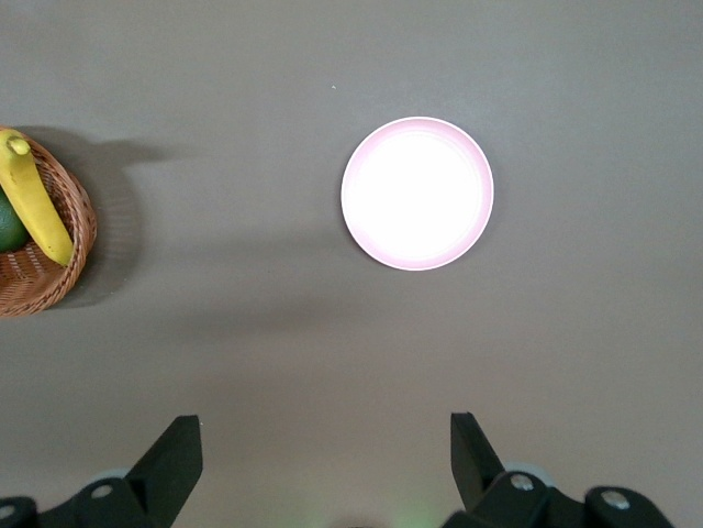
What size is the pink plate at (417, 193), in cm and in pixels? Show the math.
Physical span ≈ 19.9 cm
Edges: (417, 117), (417, 271)
Apparent span = 271 - 117 = 154 px
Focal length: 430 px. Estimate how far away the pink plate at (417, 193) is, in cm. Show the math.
Distance from the camera = focal length × physical span / apparent span = 430 × 19.9 / 154 = 55.6 cm
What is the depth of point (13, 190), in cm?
49.8
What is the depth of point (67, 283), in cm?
54.4
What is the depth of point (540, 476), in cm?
65.8
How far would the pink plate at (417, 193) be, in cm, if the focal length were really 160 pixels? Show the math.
Distance from the camera = focal length × physical span / apparent span = 160 × 19.9 / 154 = 20.7 cm
